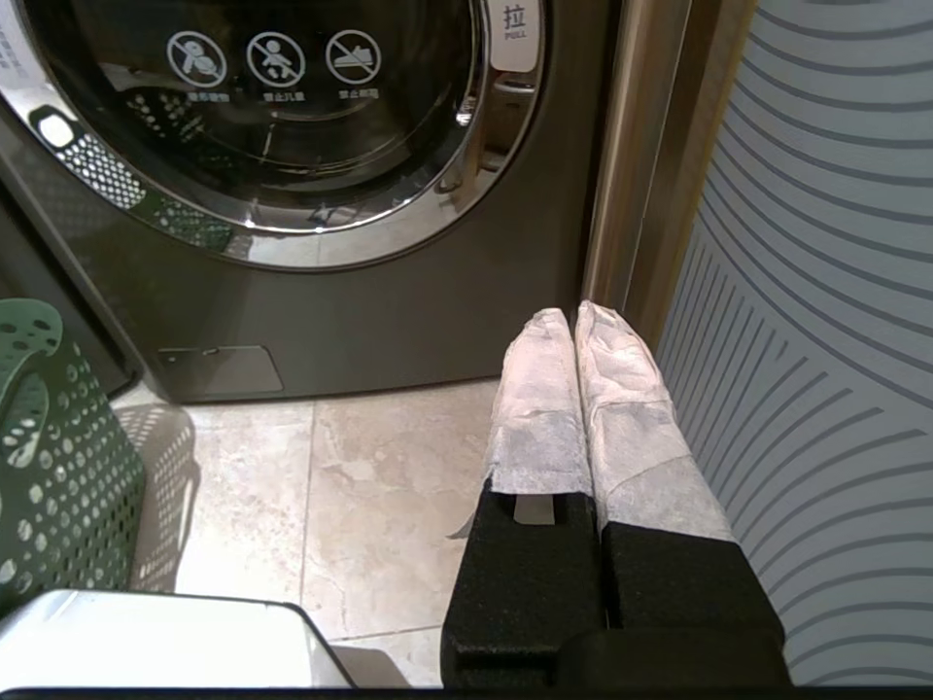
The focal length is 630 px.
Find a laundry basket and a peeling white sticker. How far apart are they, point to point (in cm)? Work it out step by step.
Laundry basket: pixel (18, 465), depth ≈ 61.0 cm
Peeling white sticker: pixel (515, 42), depth ≈ 63.3 cm
Offset in the image plane ≈ 64.9 cm
Depth offset = 63.3 - 61.0 = 2.3 cm
Total distance = √(offset in the image plane² + depth offset²) = √(64.9² + 2.3²) = 64.9 cm
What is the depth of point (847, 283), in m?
0.235
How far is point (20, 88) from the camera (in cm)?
60.1
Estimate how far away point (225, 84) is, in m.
0.630
